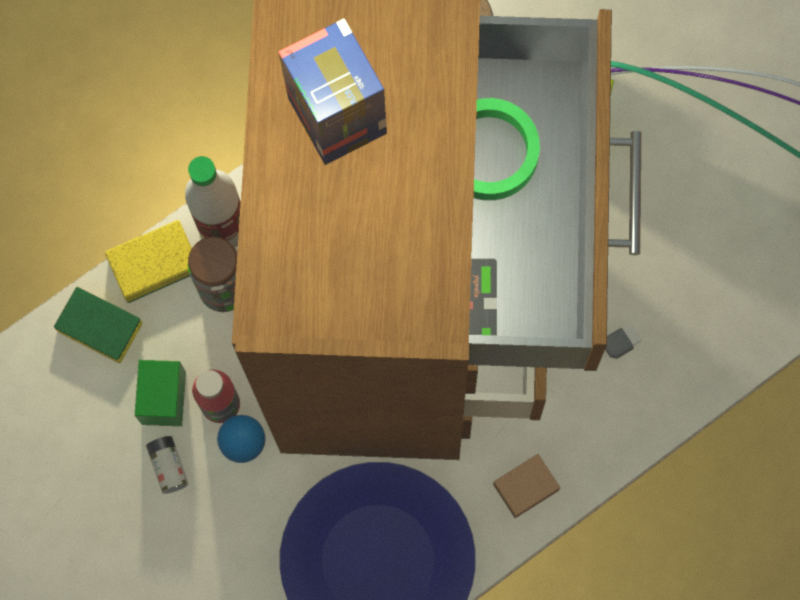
**Question:** From this vantage point, how far off is the block at column 160, row 393?
**Answer:** Around 2.25m

**Question:** Give me the range from the camera to the sponge at column 151, row 261.
**Answer:** Around 2.33m

**Question:** Determine whether the ball at column 241, row 438 or the box at column 334, row 91 is closer to the camera.
**Answer:** The box

**Question:** Depth of the surface at column 164, row 165 from the viewer?
**Answer:** Around 3.15m

**Question:** The surface at column 159, row 284 vs the surface at column 542, row 37: is the first one farther from the camera? True or false?
**Answer:** True

